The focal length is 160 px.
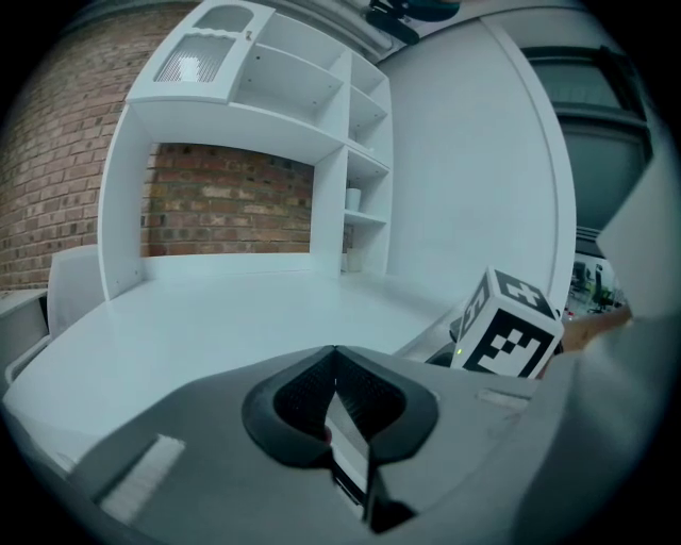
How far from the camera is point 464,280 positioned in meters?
0.697

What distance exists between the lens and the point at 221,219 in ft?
1.866

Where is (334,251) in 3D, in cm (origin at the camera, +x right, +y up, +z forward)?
(-1.4, 6.6, 59.3)

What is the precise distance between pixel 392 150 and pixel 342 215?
469mm

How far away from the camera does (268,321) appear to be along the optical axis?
0.800ft

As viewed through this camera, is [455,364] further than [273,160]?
No

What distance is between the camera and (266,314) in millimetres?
269

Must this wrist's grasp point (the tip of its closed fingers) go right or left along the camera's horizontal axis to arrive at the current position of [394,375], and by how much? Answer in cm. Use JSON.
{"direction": "right", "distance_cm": 1.8}

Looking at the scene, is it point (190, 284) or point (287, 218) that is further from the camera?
point (287, 218)

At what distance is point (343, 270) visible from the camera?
0.743 metres

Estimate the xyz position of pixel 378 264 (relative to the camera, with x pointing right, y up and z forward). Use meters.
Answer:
(0.196, 0.024, 0.770)

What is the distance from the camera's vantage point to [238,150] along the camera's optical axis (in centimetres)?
53.9

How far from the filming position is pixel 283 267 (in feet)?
2.268

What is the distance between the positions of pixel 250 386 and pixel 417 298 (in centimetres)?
44.0

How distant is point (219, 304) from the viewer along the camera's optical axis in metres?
0.282

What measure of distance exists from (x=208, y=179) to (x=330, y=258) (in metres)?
0.610

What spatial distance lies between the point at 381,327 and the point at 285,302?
0.202 meters

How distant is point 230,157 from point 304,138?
34.9 centimetres

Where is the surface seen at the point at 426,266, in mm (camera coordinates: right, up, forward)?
(508, 15, 858)

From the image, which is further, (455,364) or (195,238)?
(195,238)

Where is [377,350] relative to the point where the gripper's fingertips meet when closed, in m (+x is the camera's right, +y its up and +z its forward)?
(0.041, -0.050, 0.077)

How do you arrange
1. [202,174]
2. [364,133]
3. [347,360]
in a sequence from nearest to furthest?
[347,360] → [202,174] → [364,133]

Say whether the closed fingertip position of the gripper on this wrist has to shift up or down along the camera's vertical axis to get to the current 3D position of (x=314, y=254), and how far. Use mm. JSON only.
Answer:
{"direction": "up", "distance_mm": 119}

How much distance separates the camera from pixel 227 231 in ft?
1.936

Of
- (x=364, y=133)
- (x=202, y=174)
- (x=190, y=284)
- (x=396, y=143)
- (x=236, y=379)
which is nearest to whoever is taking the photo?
(x=236, y=379)

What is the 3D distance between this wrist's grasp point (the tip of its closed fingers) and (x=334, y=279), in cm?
47.8

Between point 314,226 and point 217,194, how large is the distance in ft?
1.449
